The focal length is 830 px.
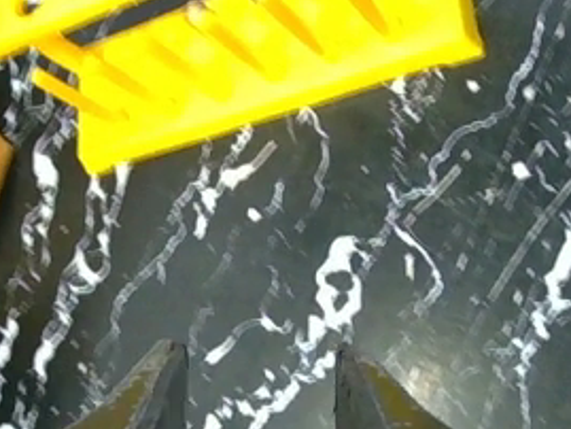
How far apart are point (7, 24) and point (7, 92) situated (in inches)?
5.30

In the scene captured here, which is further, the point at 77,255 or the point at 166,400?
the point at 77,255

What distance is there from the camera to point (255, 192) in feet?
1.43

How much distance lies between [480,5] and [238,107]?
0.13 metres

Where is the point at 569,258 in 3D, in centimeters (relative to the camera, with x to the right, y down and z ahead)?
(12.0, 1.9, 35.1)

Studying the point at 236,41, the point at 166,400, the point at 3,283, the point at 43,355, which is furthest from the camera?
the point at 3,283

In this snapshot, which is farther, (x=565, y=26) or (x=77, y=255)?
(x=77, y=255)

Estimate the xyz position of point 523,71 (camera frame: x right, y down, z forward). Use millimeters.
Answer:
(108, -65, 382)

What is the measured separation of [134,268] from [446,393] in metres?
0.19

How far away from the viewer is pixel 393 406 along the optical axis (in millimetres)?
108

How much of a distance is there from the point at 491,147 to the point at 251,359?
0.504 feet

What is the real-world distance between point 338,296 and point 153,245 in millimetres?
118

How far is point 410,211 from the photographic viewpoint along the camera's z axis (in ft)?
1.28

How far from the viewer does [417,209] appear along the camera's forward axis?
1.280 ft

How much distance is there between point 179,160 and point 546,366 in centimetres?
22.7

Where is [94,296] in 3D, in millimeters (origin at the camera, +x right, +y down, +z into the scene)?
(-109, 47, 471)

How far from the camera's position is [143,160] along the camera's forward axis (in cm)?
47.8

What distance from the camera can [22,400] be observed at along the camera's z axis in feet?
1.57

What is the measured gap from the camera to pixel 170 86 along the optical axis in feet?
1.51

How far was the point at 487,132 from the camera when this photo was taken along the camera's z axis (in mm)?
384

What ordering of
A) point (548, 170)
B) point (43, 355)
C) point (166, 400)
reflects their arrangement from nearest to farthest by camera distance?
point (166, 400) → point (548, 170) → point (43, 355)

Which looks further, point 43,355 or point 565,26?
point 43,355

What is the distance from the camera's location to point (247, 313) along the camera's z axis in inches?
16.51
